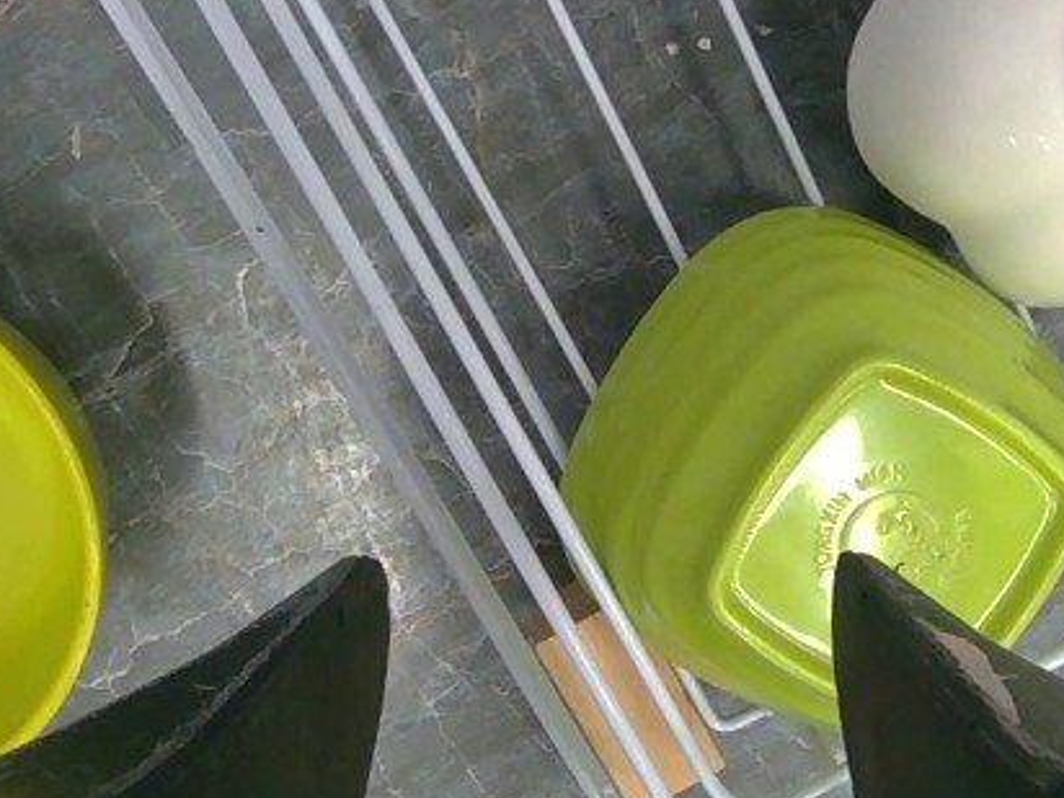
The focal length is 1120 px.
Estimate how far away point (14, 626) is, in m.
0.242
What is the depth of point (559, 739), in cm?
28.0
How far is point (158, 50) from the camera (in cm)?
23.3
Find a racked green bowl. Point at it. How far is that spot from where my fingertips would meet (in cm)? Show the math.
Where the fingertips would meet: at (604, 580), depth ≈ 14.9 cm
Racked green bowl: at (838, 479), depth ≈ 19.4 cm
Forward = object depth - fingertip depth = 19.4 - 14.9 = 4.5 cm
Right of the fingertips ≈ 4.0 cm
Down from the fingertips ≈ -1.2 cm
Distance = sqrt(forward^2 + right^2 + down^2) = sqrt(4.5^2 + 4.0^2 + (-1.2)^2) = 6.1 cm
